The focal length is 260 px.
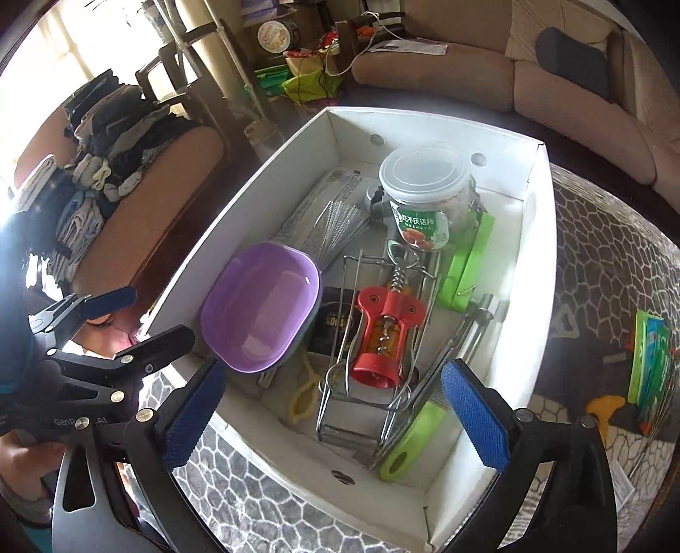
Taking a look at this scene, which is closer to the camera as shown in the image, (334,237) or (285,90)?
(334,237)

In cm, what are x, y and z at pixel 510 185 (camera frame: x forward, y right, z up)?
(27.3, 23.5, 12.9)

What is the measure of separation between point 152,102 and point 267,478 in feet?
3.51

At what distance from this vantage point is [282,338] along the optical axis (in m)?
0.23

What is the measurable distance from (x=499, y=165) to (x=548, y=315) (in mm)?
225

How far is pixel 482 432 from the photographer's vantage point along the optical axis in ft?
0.22

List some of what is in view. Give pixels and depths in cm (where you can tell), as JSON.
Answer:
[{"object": "wire rack", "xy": [348, 436]}, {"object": "red corkscrew", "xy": [384, 335], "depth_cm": 20.8}, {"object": "green packet", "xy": [646, 362]}, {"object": "clear jar", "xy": [420, 196]}]

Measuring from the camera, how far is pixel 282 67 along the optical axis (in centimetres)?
107.3

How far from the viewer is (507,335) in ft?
0.65

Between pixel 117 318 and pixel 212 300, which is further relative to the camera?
pixel 117 318

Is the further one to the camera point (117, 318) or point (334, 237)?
point (117, 318)

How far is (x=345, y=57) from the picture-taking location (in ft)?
2.51

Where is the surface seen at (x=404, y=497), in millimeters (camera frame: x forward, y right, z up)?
(157, 59, -180)

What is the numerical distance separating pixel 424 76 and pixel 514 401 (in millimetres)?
953

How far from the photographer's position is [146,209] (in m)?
0.59

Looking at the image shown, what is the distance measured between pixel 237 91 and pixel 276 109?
0.846 feet

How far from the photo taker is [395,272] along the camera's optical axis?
9.75 inches

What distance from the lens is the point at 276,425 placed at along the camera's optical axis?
0.21 meters
